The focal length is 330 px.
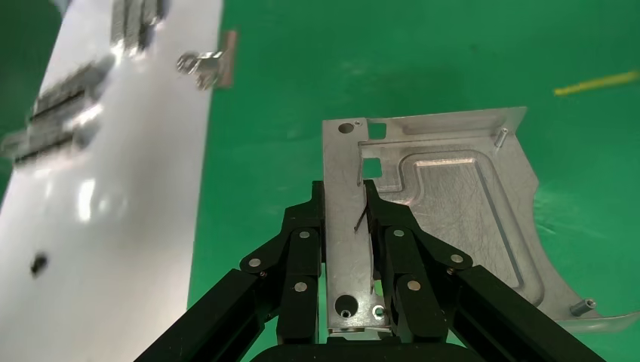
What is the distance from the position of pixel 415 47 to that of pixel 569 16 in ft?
0.364

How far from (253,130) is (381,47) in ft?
0.435

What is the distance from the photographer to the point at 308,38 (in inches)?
12.10

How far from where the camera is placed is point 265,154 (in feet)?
0.924

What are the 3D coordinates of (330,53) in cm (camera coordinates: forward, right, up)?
(29.4, 0.9, 11.8)

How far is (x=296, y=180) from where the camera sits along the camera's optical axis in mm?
265

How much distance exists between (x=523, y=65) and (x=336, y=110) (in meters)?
0.143

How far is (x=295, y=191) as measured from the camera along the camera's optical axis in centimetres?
26.2

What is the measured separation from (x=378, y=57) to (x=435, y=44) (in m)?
0.046

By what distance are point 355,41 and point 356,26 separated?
17 millimetres

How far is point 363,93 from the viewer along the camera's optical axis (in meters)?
0.272

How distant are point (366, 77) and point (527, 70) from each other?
0.119 meters

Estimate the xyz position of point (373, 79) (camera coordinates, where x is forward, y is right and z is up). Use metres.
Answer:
(0.273, 0.044, 0.088)

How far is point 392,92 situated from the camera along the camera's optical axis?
0.264m

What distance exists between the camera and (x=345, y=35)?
0.296 metres

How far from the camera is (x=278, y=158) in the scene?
0.276 m

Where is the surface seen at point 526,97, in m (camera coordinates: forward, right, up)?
(0.233, 0.147, 0.063)

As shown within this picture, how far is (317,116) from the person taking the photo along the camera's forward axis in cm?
27.8
